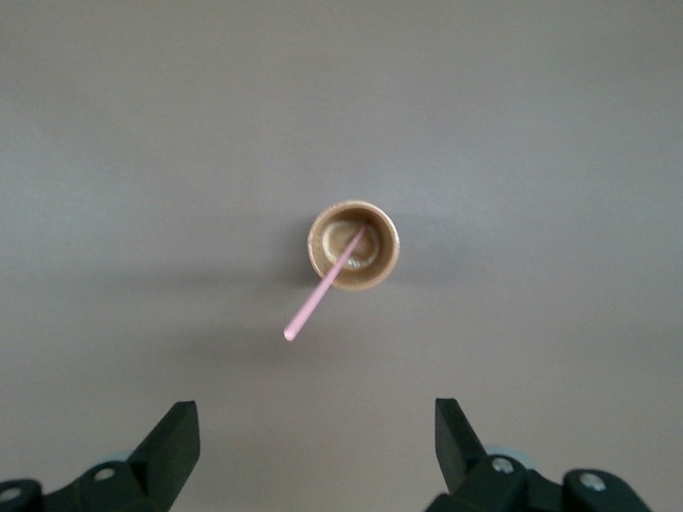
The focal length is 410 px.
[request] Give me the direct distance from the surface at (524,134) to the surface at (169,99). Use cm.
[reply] 42.1 cm
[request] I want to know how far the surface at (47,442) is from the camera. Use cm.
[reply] 51.1 cm
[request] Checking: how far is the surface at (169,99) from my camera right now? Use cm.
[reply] 48.5 cm
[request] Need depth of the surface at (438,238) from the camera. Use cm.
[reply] 49.0 cm
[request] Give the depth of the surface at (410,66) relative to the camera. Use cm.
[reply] 47.9 cm
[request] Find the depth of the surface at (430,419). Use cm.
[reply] 50.2 cm
